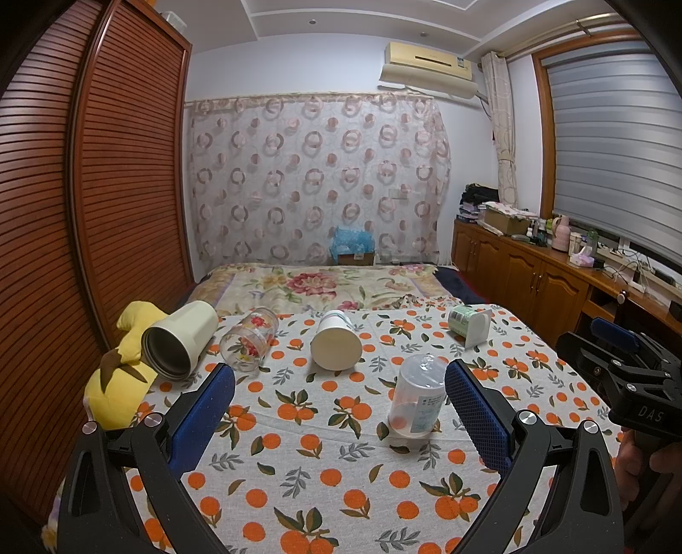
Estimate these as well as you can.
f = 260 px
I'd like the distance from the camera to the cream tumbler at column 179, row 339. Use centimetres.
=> 29.1 cm or so.
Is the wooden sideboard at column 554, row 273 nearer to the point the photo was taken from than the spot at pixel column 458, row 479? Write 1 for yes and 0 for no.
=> 0
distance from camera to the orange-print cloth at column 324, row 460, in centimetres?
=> The orange-print cloth at column 324, row 460 sits about 22.8 cm away.
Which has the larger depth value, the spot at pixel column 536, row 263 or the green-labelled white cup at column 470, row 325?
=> Probably the spot at pixel column 536, row 263.
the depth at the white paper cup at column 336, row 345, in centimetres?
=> Somewhere near 34.9 cm.
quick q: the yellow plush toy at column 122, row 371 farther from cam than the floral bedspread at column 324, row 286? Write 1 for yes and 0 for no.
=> 0
